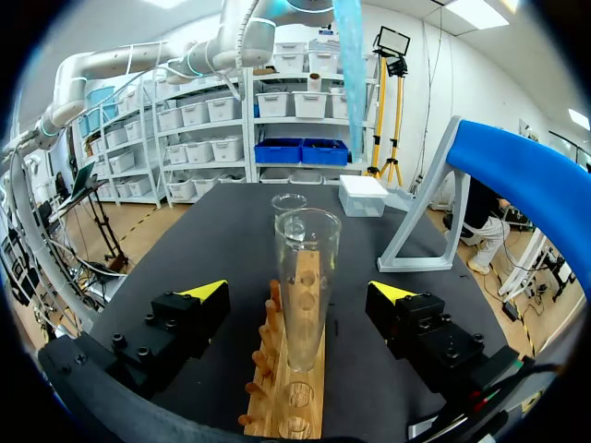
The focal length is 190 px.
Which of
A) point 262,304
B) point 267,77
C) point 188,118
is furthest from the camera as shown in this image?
point 188,118

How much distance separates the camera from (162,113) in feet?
4.998

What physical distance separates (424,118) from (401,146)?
20.08 inches

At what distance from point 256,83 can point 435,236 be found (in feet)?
6.061

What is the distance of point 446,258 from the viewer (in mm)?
293

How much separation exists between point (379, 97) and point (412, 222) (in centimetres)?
151.2

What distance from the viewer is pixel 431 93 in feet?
5.411

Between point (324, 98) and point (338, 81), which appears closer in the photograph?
point (324, 98)

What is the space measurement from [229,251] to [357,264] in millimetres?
241

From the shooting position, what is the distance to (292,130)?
2110 millimetres

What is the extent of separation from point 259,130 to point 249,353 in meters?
2.103

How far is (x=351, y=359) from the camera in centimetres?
18.0

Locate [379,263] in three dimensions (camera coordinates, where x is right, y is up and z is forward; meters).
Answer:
(0.141, -0.084, 0.313)

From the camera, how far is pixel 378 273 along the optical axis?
1.002 feet

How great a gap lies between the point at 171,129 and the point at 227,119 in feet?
2.348

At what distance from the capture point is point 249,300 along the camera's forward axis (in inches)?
10.28

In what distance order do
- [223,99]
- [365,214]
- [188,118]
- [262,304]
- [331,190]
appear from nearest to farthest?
[262,304], [365,214], [331,190], [223,99], [188,118]

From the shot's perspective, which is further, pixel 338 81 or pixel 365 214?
pixel 338 81

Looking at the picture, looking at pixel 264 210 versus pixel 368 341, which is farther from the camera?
pixel 264 210

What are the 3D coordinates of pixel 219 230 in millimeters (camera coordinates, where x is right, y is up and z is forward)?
(-183, -34, 419)

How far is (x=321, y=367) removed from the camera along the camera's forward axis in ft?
0.366

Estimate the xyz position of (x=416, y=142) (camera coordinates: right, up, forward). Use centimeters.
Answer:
(146.2, 90.7, 198.2)

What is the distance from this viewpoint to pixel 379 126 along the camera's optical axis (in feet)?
4.682
